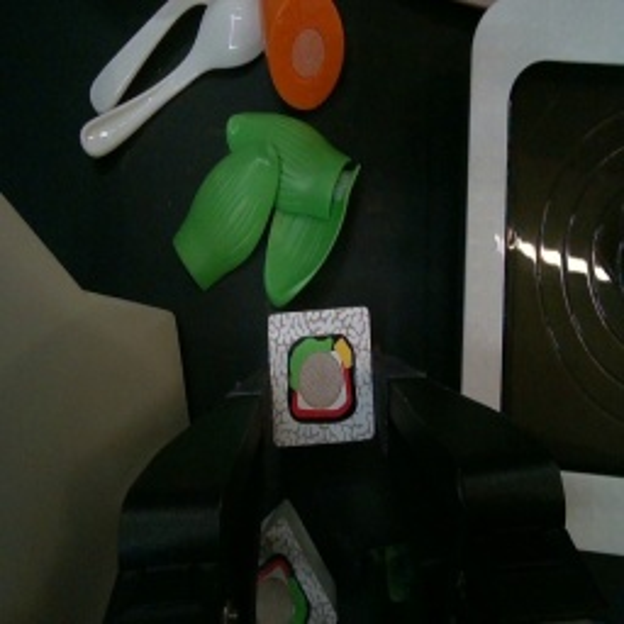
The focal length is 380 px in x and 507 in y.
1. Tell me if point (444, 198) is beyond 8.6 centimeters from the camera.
Yes
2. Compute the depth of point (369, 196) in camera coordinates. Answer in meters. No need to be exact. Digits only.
0.13
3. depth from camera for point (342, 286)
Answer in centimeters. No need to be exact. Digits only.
13
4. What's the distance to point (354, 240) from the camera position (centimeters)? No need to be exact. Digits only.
13
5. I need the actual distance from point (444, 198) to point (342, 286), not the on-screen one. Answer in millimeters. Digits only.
42
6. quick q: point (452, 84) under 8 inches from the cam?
Yes
